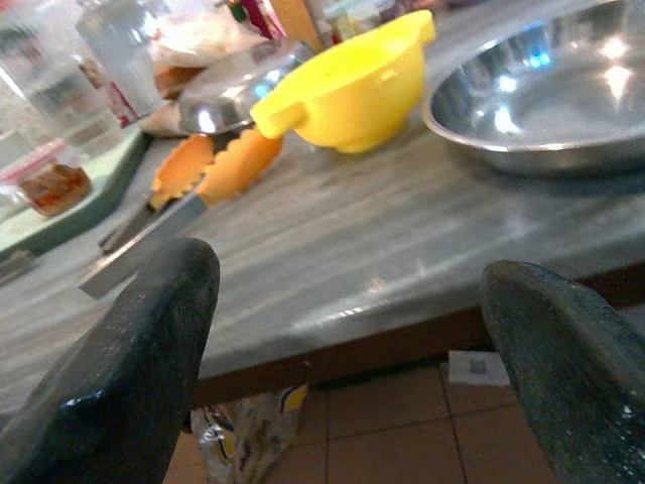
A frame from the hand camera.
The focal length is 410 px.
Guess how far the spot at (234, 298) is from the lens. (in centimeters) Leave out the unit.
22
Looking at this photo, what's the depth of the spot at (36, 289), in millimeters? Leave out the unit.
365
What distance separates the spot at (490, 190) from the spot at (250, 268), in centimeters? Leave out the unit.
14
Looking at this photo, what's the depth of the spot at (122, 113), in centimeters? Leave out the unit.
76
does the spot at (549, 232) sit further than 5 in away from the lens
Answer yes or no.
yes
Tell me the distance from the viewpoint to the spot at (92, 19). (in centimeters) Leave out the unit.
72
